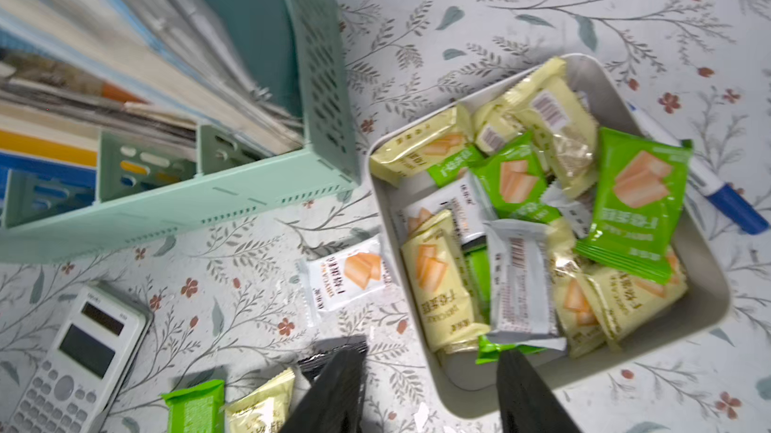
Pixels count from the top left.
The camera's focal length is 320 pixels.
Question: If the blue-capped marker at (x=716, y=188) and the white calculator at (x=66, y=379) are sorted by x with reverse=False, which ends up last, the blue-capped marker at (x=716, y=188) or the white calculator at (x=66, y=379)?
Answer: the blue-capped marker

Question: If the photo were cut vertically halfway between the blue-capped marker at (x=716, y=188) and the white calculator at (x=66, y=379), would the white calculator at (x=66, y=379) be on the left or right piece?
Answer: left

